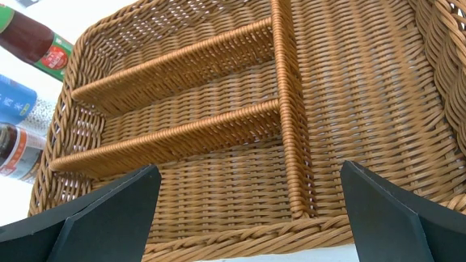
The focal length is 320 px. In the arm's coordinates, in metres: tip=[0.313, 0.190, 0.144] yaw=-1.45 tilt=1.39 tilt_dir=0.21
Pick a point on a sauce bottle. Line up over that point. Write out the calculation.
Sauce bottle: pixel (26, 37)
Spot straight below the gripper: (296, 202)
Error right in the picture ≈ -0.294 m
Error up in the picture ≈ 0.214 m
Picture right, in the arm's axes = (cos(yaw), sin(yaw)) = (cos(-1.45), sin(-1.45)) = (0.121, -0.993)
Picture up, in the arm's axes = (-sin(yaw), cos(yaw)) = (0.993, 0.121)
Move = error right × picture right + error up × picture up = -0.294 × (0.121, -0.993) + 0.214 × (0.993, 0.121) = (0.177, 0.318) m
New position = tip + move = (0.313, 0.190) + (0.177, 0.318) = (0.490, 0.508) m
Distance to move = √(0.177² + 0.318²) = 0.364 m
Lined up before moving (within 0.02 m)? 0.364 ≥ 0.02, so no
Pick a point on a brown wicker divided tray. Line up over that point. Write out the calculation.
Brown wicker divided tray: pixel (317, 51)
Spot straight below the gripper: (296, 202)
Error right in the picture ≈ 0.015 m
Error up in the picture ≈ 0.154 m
Picture right, in the arm's axes = (cos(yaw), sin(yaw)) = (cos(-1.45), sin(-1.45)) = (0.121, -0.993)
Picture up, in the arm's axes = (-sin(yaw), cos(yaw)) = (0.993, 0.121)
Move = error right × picture right + error up × picture up = 0.015 × (0.121, -0.993) + 0.154 × (0.993, 0.121) = (0.155, 0.004) m
New position = tip + move = (0.313, 0.190) + (0.155, 0.004) = (0.468, 0.194) m
Distance to move = √(0.155² + 0.004²) = 0.155 m
Lined up before moving (within 0.02 m)? 0.155 ≥ 0.02, so no
